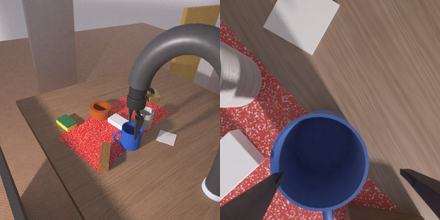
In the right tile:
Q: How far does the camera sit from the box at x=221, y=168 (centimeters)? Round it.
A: 22 cm
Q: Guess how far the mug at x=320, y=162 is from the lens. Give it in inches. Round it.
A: 9 in
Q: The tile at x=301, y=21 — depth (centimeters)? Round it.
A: 23 cm
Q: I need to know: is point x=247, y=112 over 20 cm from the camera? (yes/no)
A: Yes
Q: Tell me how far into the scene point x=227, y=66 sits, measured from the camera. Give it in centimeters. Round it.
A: 16 cm
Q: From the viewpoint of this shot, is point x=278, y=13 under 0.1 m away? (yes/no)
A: No
